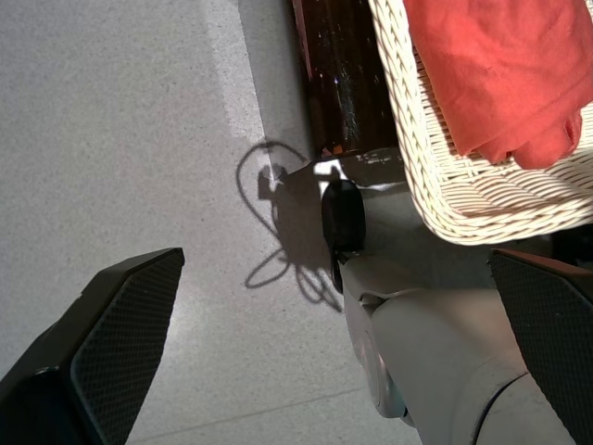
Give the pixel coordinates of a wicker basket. 435,185
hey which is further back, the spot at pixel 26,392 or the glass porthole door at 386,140 no glass porthole door visible
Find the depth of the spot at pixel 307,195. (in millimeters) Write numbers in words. six hundred thirty-three millimetres
